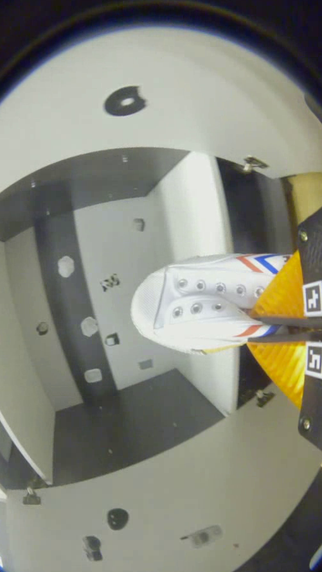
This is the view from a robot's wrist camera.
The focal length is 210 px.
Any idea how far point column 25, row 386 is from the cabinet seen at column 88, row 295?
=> 280 millimetres.
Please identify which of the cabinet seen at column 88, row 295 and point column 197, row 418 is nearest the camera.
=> Point column 197, row 418.
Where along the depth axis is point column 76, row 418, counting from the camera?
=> 413 millimetres.
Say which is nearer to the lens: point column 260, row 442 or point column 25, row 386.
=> Point column 260, row 442.
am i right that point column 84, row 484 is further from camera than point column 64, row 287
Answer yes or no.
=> No.
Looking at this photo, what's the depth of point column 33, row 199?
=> 291 millimetres.
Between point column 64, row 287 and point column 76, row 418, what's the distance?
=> 331 millimetres.
